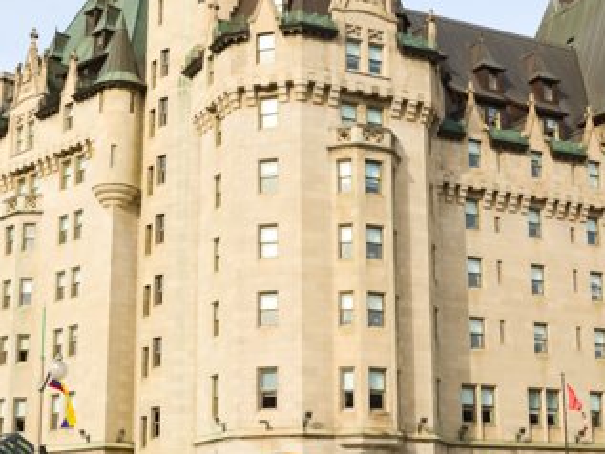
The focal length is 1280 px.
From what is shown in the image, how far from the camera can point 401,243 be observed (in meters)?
63.5

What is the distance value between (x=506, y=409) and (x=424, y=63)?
61.6 ft

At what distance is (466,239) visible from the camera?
6951 cm

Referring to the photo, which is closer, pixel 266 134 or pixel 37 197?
pixel 266 134

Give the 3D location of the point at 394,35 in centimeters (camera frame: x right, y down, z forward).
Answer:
(469, -983, 6523)

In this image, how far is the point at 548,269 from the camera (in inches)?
2821

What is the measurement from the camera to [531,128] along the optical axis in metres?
72.9

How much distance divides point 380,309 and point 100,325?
16358 millimetres

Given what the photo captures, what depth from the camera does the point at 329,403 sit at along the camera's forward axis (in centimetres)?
5950

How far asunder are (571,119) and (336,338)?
25.8m

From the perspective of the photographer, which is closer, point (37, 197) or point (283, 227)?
point (283, 227)

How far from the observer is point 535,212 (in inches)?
2844

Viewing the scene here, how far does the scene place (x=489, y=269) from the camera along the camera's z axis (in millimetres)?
69870

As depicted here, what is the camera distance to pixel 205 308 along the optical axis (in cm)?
6362

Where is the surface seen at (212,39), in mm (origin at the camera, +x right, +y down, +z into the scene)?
(-4567, -9581, 64923)

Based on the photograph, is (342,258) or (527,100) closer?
(342,258)

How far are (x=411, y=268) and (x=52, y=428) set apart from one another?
848 inches

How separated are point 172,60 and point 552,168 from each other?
2239cm

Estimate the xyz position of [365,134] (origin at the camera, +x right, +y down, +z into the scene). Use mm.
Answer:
(3081, -4532, 62422)

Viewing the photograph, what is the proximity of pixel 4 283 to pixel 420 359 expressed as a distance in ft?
92.2

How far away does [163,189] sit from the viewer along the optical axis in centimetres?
6809
